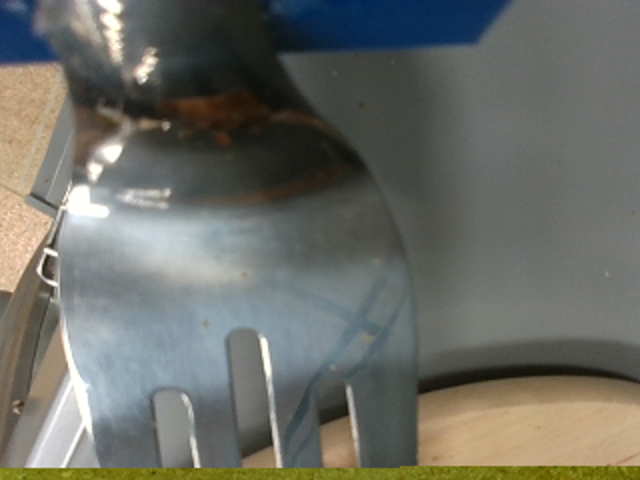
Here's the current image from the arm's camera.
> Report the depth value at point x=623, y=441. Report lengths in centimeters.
12.9 cm.
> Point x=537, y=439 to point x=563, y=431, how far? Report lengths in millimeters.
5 mm.
